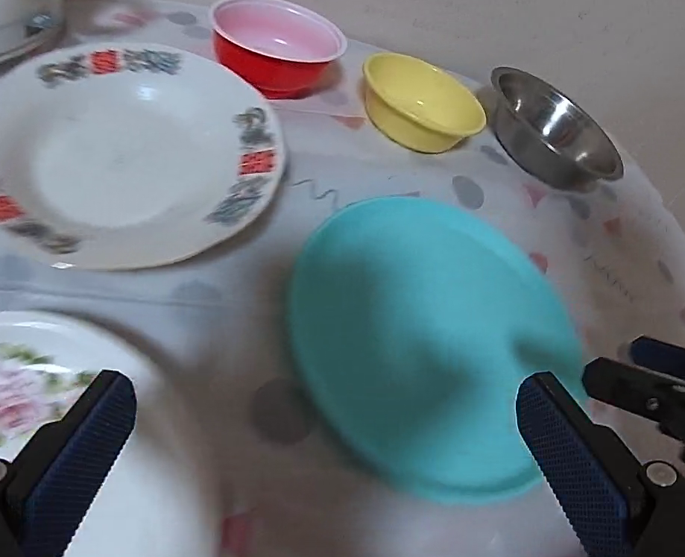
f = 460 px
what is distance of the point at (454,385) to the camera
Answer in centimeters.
29.5 cm
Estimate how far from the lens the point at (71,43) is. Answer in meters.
0.335 m
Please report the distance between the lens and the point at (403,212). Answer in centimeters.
37.2 cm
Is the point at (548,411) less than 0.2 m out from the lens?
Yes
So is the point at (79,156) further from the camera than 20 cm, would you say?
Yes
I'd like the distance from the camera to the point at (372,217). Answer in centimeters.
35.6 cm
